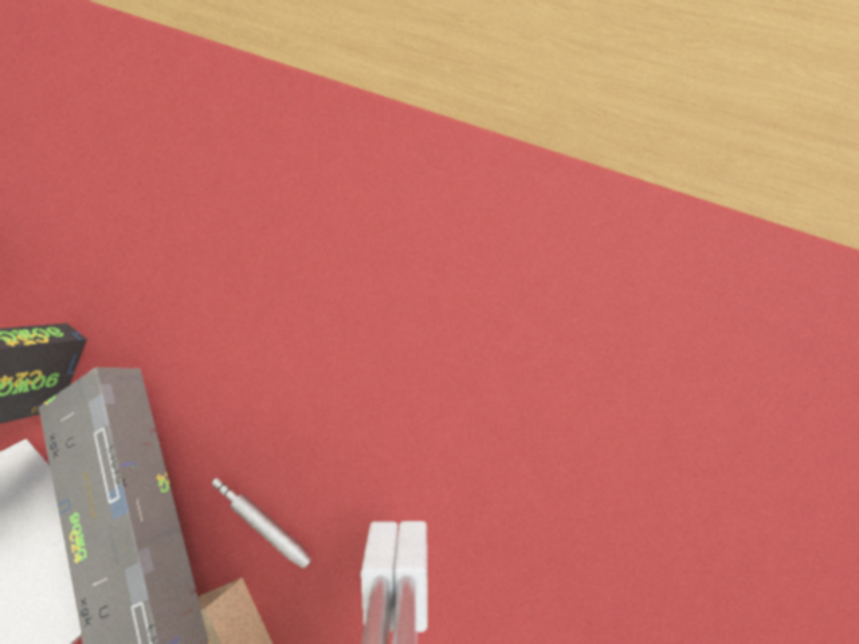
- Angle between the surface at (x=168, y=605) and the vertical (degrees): 0°
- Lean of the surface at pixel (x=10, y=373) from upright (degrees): 0°
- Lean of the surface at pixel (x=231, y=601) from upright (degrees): 0°
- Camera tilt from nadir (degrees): 19°
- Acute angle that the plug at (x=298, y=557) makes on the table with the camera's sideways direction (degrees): 33°
